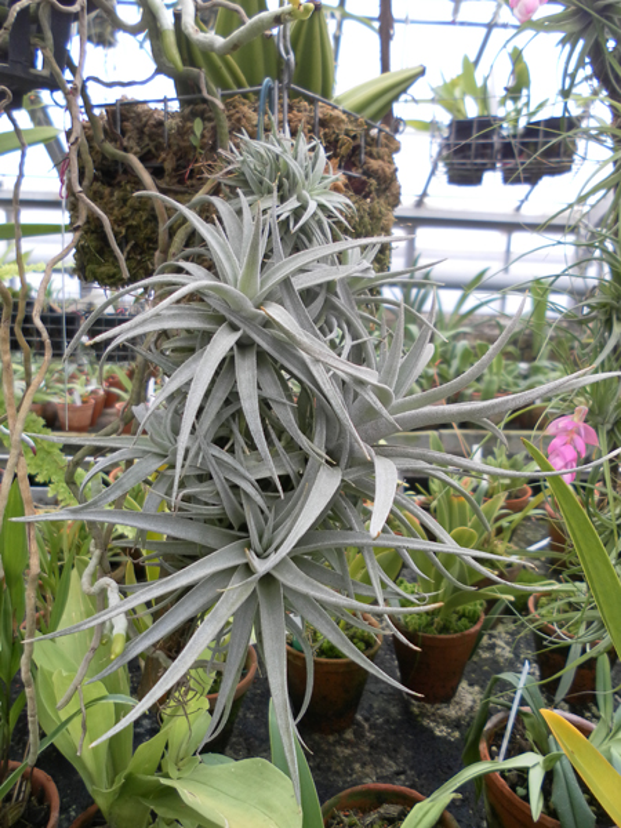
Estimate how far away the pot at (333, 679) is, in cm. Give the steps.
Edge pixels: (379, 636), (308, 729)
True size ≈ 16.6 cm
Size in the image = √((379 - 308)² + (729 - 636)²) = 117 px
Focal length ≈ 670 px
Distance = focal length × true size / size in the image = 670 × 16.6 / 117 = 95.1 cm
